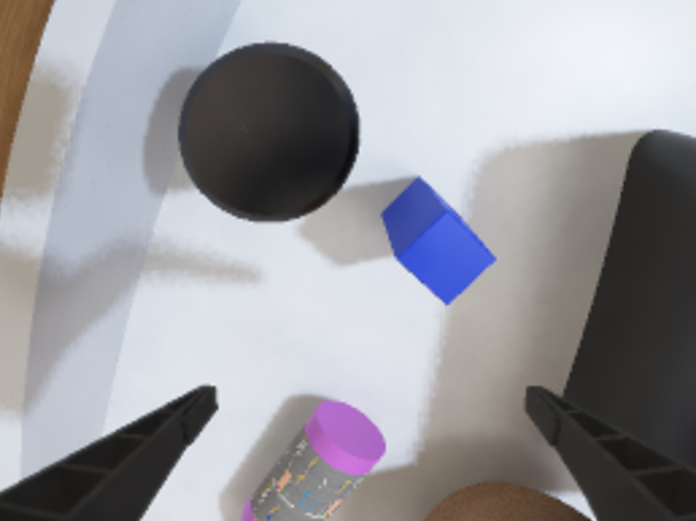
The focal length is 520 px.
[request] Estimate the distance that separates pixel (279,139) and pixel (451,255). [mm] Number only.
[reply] 100
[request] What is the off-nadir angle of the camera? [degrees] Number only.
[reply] 20
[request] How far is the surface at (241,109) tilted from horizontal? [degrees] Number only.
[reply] 0
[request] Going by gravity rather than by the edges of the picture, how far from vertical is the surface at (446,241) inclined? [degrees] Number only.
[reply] 90
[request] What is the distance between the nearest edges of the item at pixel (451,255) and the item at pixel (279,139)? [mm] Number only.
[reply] 46
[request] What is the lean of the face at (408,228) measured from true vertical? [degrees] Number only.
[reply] 1
